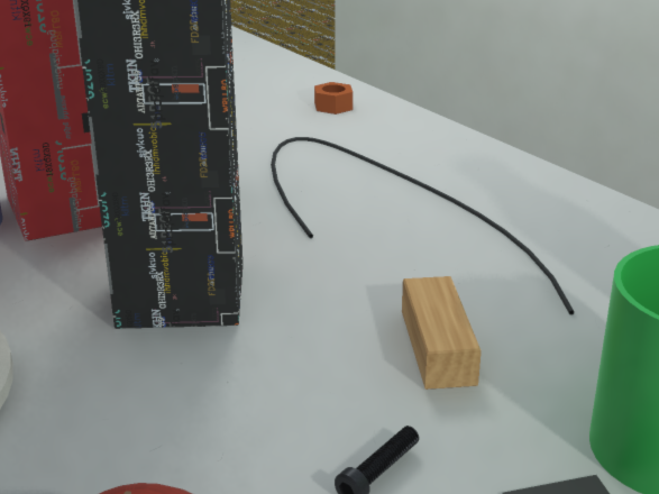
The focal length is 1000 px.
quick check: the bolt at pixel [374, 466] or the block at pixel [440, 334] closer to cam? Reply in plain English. That's the bolt.
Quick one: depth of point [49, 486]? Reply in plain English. Roughly 45.7 cm from the viewpoint.
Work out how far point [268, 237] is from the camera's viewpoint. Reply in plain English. Maybe 66.7 cm.
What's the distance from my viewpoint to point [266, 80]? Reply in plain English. I'd estimate 94.5 cm.
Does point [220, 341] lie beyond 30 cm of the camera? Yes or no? Yes
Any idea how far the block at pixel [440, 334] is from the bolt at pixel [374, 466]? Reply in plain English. Around 9.7 cm, point to point.
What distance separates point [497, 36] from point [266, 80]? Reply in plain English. Just about 32.4 cm.
